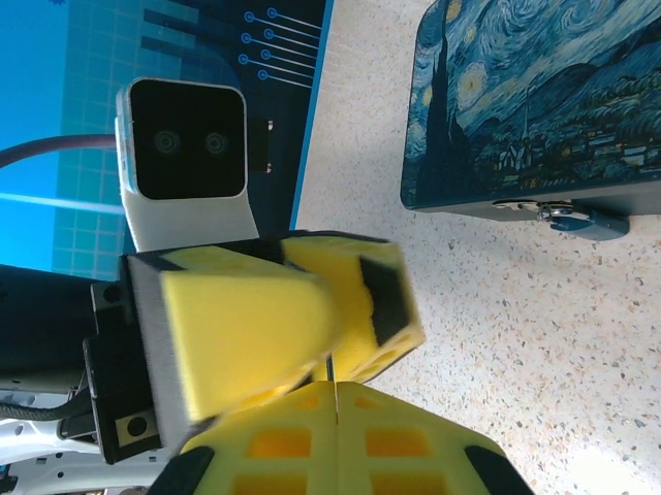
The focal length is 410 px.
Input: Which one's nearer, the Starry Night-printed box at (527,93) or the blue gridded wall at (91,101)?
Output: Starry Night-printed box
Input: Along the viewing direction, how far away is the small silvery clasp at (563,215) (centimeters)? Leave out the unit.
Output: 19.0
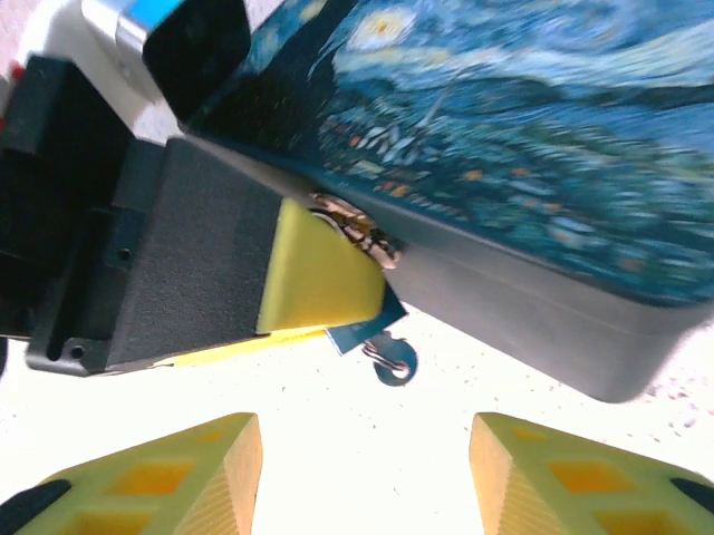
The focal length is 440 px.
Input: Which one's nearer, the padlock at (355,233) or the dark-blue painted box at (524,145)?
Output: dark-blue painted box
Input: Along the viewing direction, how far away is point (117,485) (centimeters)? Leave out the unit.
Output: 6.6
